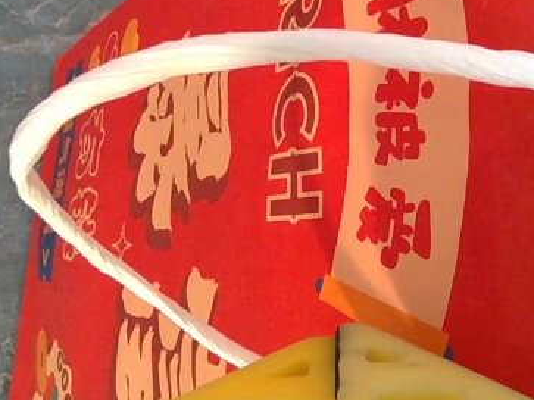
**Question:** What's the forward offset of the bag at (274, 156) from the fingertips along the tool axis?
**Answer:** Approx. 5.5 cm.

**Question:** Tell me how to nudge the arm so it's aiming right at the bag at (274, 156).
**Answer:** 1.8 cm left and 0.8 cm up, then it's aligned.

